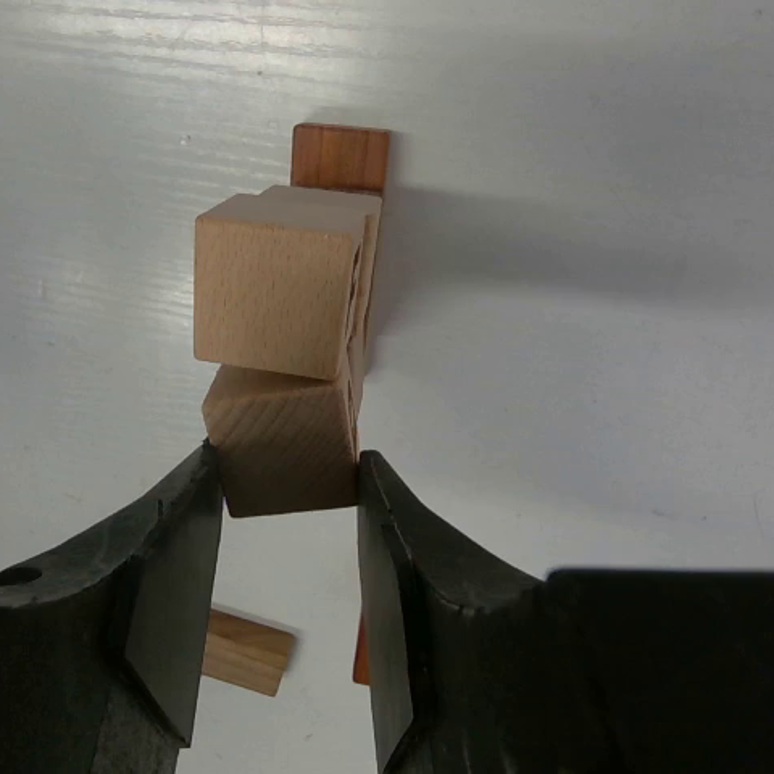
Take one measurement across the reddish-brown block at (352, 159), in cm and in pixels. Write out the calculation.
Actual size ≈ 3.0 cm
Opposite edges: (292, 153), (387, 163)
Size in the image = √((387 - 292)² + (163 - 153)²) = 96 px
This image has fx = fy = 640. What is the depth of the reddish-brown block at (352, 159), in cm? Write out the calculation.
Distance = focal length · actual size / size in the image = 640 · 3.0 / 96 = 20.0 cm
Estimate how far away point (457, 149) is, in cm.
20.3
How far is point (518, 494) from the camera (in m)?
0.253
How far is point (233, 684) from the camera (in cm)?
30.6
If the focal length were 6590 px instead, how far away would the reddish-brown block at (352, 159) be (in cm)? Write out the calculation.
Distance = focal length · actual size / size in the image = 6590 · 3.0 / 96 = 205.9 cm
